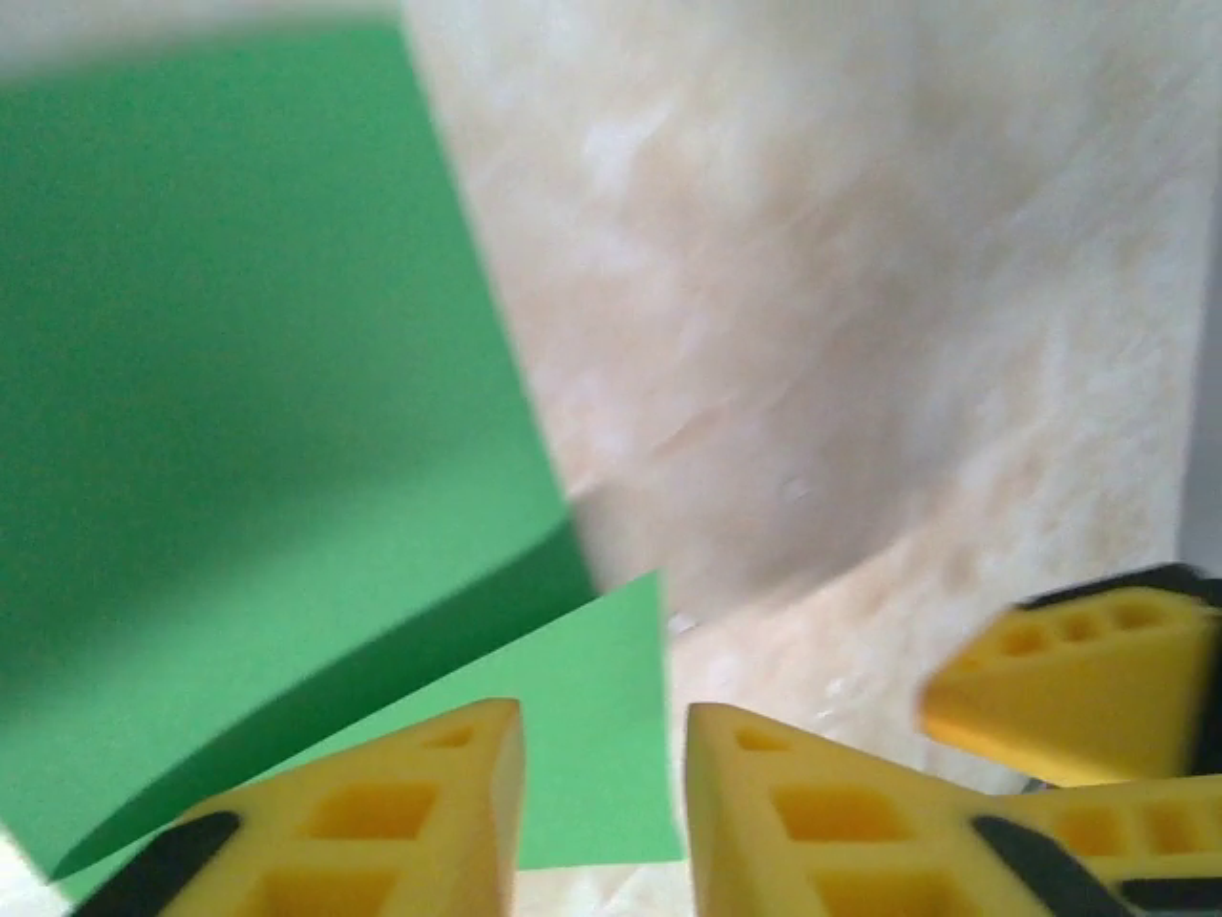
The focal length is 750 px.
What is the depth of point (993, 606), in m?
0.312
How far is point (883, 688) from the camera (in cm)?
25.8
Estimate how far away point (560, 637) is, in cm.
15.8
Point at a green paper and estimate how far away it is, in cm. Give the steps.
Position in the image: (281, 505)
Edges: (79, 71), (310, 743)
Span in the image = √((310 - 79)² + (743 - 71)²) = 711 px
True span ≈ 10.2 cm
Depth = focal length × true span / span in the image = 750 × 10.2 / 711 = 10.8 cm
